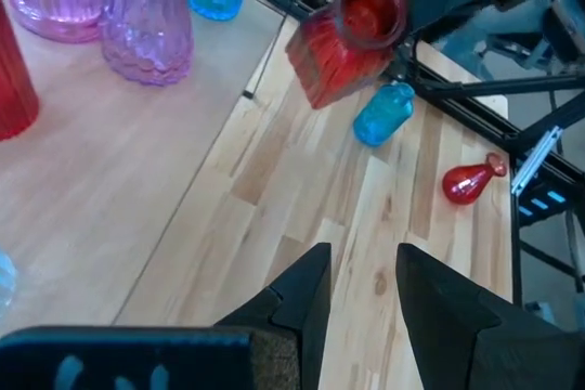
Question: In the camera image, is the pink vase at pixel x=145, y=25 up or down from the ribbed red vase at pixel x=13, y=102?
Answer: up

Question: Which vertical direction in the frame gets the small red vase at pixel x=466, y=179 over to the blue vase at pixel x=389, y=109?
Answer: up

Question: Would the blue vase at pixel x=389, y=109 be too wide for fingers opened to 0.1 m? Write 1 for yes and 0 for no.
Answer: 0

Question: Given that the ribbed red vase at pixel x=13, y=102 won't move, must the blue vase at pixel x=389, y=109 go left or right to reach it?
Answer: left

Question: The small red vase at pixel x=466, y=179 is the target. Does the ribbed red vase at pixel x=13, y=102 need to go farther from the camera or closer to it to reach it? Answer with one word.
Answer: farther

